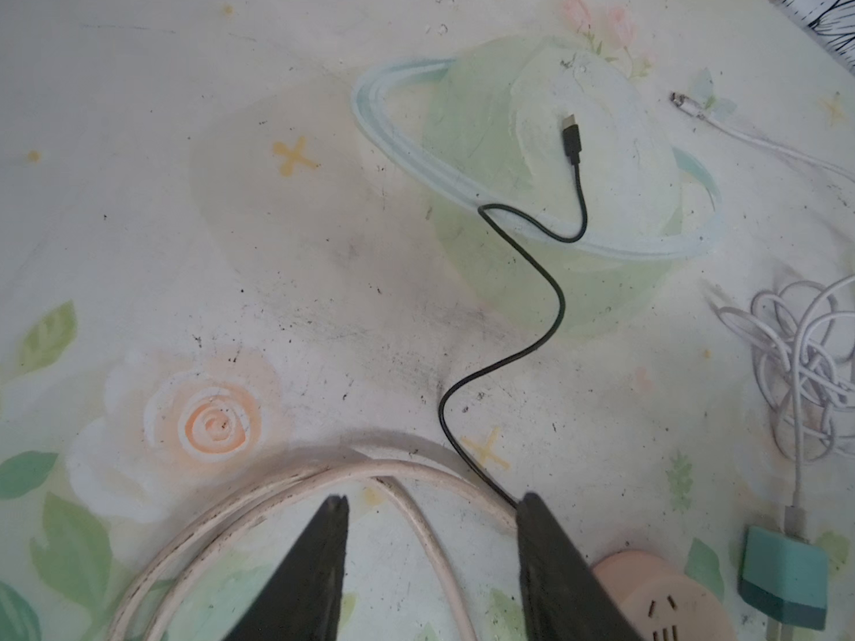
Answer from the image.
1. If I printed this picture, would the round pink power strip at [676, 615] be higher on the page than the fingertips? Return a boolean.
False.
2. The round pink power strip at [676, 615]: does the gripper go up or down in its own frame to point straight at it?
Down.
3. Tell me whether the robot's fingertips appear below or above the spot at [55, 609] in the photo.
Above.
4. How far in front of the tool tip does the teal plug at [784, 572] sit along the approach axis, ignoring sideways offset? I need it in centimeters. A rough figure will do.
Approximately 8 centimeters.
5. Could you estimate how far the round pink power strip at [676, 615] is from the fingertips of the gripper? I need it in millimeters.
Approximately 203 millimeters.
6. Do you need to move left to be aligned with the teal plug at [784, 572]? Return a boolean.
False
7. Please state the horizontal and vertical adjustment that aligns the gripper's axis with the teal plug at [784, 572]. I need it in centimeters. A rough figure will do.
21 centimeters to the right and 16 centimeters down.
